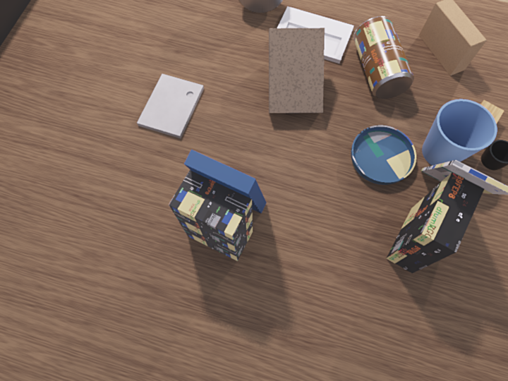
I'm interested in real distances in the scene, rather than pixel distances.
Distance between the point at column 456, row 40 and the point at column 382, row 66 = 13.7 cm
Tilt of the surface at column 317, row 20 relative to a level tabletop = 0 deg
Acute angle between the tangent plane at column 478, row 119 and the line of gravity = 8 deg
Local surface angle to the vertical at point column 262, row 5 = 0 deg
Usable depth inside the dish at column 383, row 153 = 1.3 cm
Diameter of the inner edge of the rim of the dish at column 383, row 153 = 9.4 cm
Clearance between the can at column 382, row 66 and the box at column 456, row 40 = 6.4 cm
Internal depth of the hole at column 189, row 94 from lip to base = 0.3 cm
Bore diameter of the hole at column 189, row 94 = 1.2 cm
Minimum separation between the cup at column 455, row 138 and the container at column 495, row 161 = 2.7 cm
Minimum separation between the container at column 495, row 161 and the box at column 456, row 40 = 14.6 cm
